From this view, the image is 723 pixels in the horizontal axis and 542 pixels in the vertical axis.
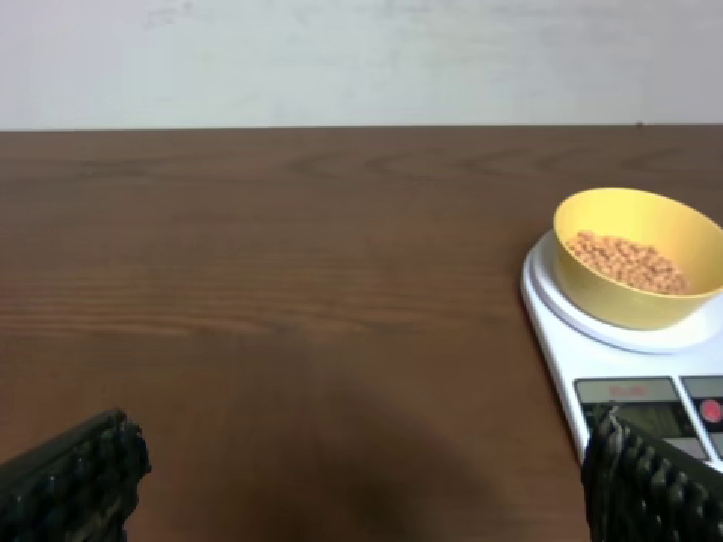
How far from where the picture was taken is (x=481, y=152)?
589mm

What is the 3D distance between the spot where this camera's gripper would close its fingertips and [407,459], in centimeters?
22.0

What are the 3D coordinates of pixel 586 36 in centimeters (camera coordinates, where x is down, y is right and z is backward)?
(-28.0, 26.9, -57.6)

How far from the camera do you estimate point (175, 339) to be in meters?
0.368

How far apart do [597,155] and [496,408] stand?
402 mm

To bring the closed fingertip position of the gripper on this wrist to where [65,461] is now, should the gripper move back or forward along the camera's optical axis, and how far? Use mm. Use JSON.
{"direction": "back", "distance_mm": 19}

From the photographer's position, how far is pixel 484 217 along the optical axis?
489mm

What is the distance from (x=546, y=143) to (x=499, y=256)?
0.809 ft

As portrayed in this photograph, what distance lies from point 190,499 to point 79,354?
0.494 feet

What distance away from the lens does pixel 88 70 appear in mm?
576

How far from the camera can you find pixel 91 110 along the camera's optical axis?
23.96 inches

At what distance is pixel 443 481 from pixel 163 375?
20.2 centimetres

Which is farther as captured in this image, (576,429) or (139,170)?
(139,170)

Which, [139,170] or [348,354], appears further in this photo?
[139,170]

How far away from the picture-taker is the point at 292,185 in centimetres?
53.0

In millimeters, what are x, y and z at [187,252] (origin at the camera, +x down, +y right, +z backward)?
(-17, -158, -447)

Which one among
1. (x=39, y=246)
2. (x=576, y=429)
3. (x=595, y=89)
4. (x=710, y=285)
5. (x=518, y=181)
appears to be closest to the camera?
(x=576, y=429)

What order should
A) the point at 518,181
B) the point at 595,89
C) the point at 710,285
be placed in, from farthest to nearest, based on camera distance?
1. the point at 595,89
2. the point at 518,181
3. the point at 710,285

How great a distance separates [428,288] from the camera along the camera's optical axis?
41.2cm

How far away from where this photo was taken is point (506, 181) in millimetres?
541

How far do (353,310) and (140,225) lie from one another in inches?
9.32

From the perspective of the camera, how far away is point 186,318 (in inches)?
15.18

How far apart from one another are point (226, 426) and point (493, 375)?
0.605 feet

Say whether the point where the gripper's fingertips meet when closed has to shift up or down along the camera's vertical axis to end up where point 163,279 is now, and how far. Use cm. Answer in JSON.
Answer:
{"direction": "up", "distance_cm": 2.7}

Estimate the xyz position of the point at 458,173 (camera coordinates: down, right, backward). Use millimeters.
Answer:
(-110, 110, -552)

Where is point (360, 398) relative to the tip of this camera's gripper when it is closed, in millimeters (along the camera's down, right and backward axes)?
(52, -1, -236)
